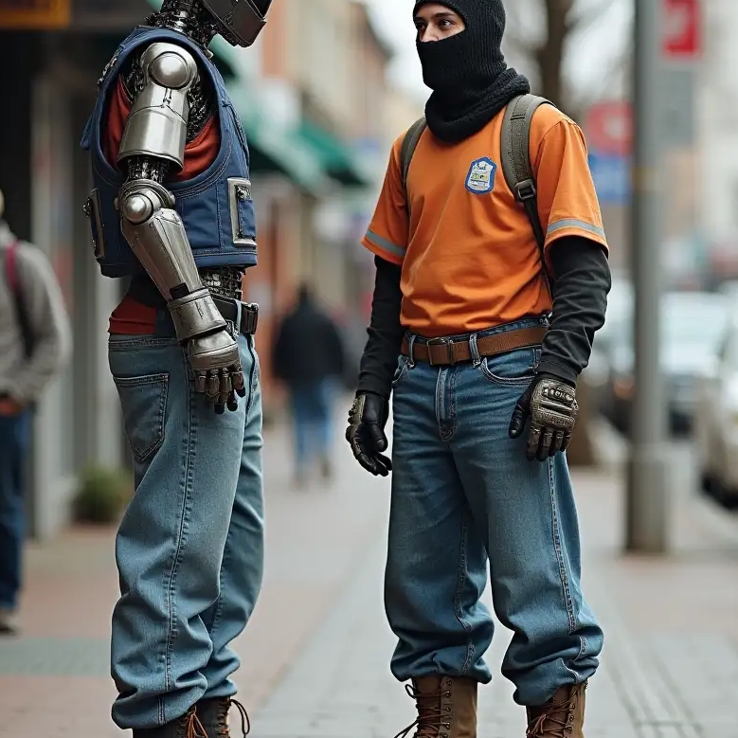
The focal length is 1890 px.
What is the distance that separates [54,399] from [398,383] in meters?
7.43

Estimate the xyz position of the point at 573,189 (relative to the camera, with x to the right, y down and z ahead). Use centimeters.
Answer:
(50, -44, 458)

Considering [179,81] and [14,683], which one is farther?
[14,683]

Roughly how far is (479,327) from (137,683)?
121 cm

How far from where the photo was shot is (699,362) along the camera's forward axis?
2371cm

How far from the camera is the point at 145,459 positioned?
464 cm

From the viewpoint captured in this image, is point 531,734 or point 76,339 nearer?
point 531,734

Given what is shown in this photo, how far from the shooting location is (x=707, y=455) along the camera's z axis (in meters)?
16.1

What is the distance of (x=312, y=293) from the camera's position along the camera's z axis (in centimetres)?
1791

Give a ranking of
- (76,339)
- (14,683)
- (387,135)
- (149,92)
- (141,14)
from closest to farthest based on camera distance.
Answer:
(149,92), (14,683), (141,14), (76,339), (387,135)

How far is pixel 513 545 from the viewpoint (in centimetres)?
468

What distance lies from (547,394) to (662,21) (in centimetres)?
821

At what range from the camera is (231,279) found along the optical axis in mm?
4622

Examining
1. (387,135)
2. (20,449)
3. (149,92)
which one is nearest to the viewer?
(149,92)

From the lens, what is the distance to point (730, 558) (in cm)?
1144

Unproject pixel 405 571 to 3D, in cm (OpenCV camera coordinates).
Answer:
(9, 52, 484)

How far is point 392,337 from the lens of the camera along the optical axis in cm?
504

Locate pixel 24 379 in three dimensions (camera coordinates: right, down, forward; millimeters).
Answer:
(-1453, 44, 7964)

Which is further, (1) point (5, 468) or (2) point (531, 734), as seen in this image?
(1) point (5, 468)

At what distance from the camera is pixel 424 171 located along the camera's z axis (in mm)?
4855

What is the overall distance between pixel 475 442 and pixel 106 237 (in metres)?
1.04

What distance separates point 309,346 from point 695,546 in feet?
19.3

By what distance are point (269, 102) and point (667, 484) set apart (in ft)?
43.8
